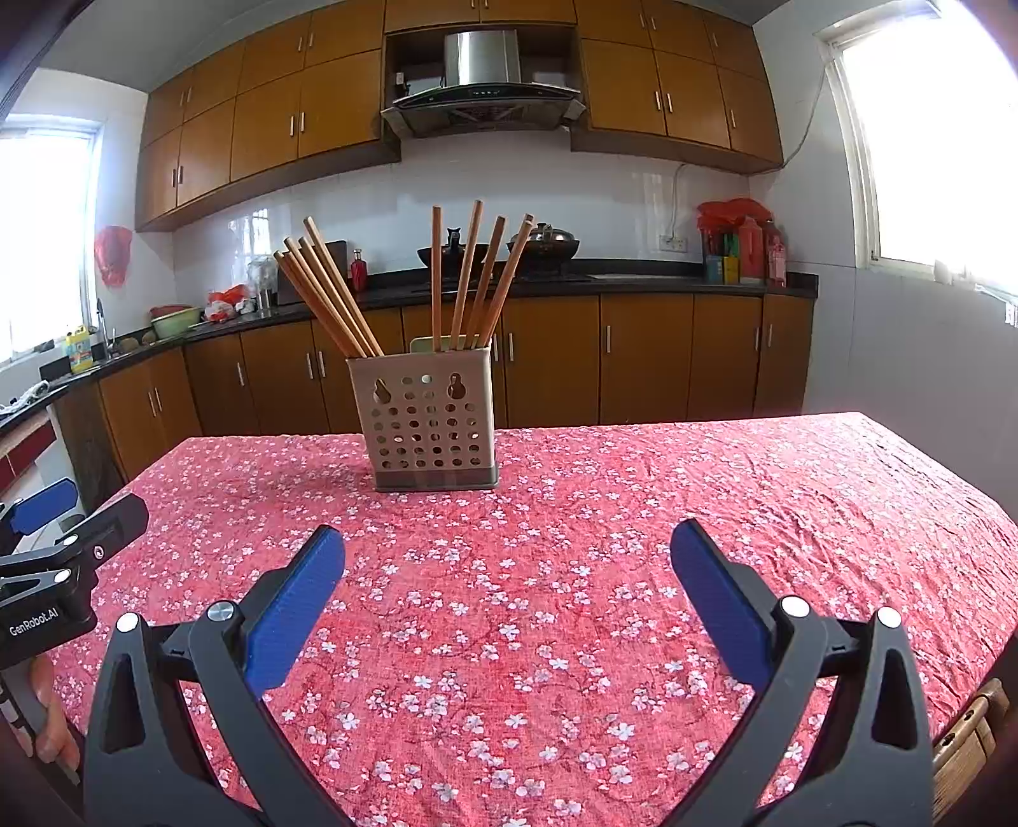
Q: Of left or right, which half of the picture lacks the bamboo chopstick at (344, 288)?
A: right
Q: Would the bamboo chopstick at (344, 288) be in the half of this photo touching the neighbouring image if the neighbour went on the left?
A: yes
